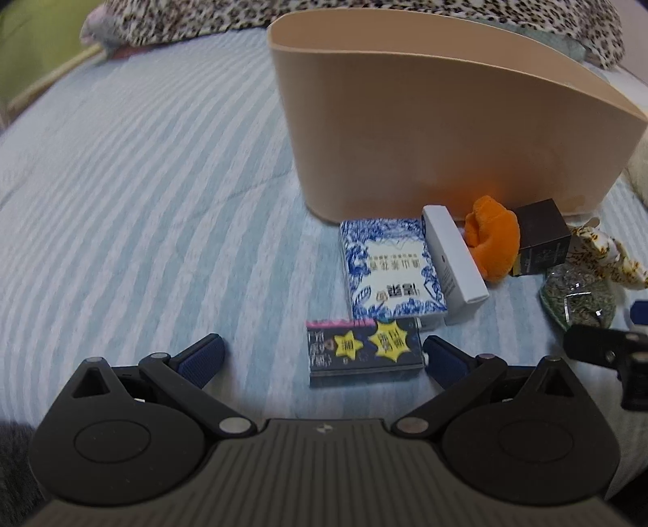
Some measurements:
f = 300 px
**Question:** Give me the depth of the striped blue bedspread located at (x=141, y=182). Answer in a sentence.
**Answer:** The camera depth at the striped blue bedspread located at (x=141, y=182) is 22.3 centimetres.

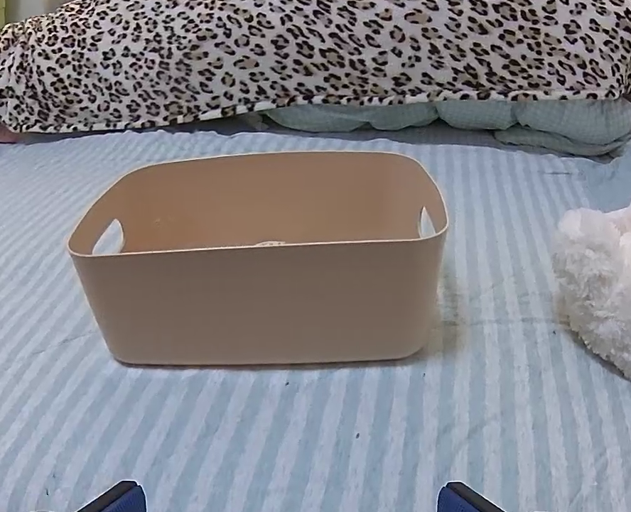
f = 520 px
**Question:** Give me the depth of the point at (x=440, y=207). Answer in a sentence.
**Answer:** The camera depth at the point at (x=440, y=207) is 41.2 centimetres.

